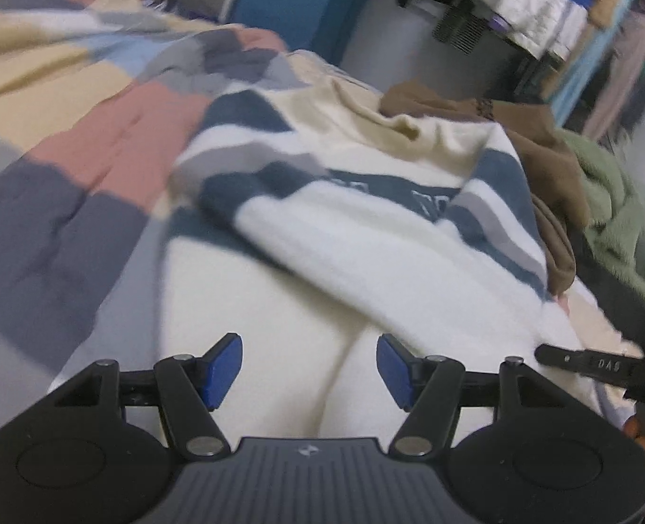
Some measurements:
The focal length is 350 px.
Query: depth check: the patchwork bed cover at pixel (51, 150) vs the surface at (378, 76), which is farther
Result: the surface at (378, 76)
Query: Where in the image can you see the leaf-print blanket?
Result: not found
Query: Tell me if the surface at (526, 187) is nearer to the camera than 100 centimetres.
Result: yes
